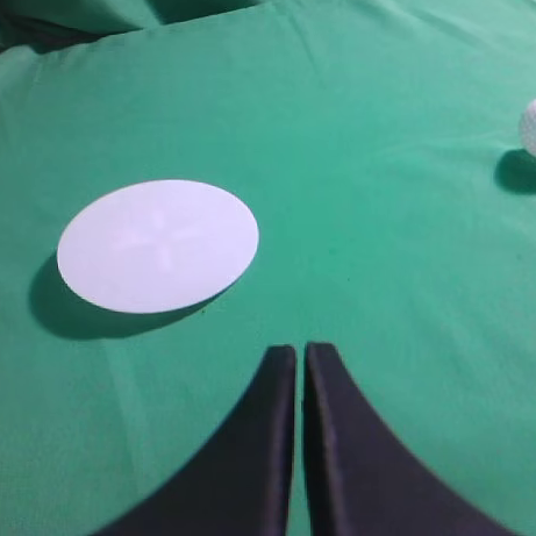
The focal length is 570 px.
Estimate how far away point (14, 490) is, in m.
0.247
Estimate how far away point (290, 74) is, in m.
0.522
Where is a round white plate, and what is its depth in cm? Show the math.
Position in the image: (158, 245)
Endpoints: (58, 246), (257, 246)
Apparent span = 257 − 58 = 199 px
Real span ≈ 12.1 cm
Distance = focal length × real span / apparent span = 570 × 12.1 / 199 = 34.7 cm
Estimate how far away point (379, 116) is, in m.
0.440
